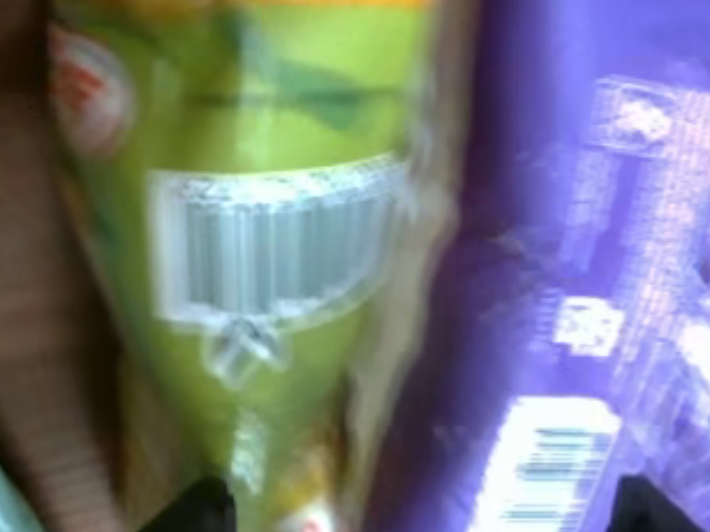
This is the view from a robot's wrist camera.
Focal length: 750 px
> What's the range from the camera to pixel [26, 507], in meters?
~0.163 m
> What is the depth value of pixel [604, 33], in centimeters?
~10.6 cm
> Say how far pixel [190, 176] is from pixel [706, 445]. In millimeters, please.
~106 mm
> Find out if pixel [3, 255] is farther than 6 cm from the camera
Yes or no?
yes
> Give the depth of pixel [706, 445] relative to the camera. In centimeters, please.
~13.8 cm
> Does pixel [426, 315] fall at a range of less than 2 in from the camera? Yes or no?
no
